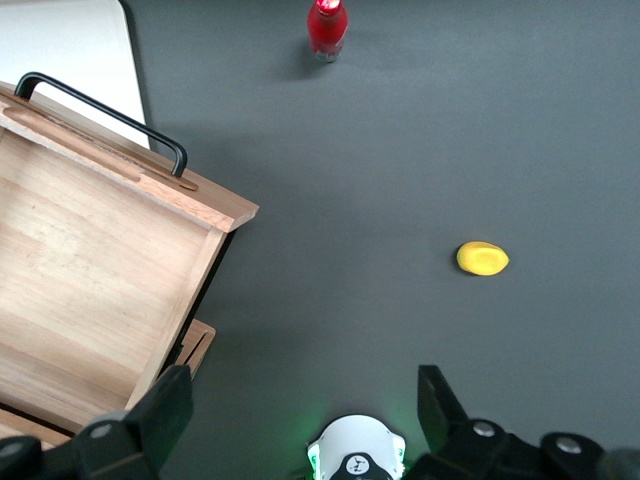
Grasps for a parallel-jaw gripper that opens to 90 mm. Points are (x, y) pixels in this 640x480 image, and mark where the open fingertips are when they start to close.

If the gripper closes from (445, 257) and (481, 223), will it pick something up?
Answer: No

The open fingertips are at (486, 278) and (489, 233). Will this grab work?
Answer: Yes

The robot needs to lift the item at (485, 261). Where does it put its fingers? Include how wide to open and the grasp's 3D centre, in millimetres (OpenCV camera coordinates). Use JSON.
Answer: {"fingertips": [[473, 232], [482, 279]], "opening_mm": 86, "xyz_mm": [265, 28, 666]}

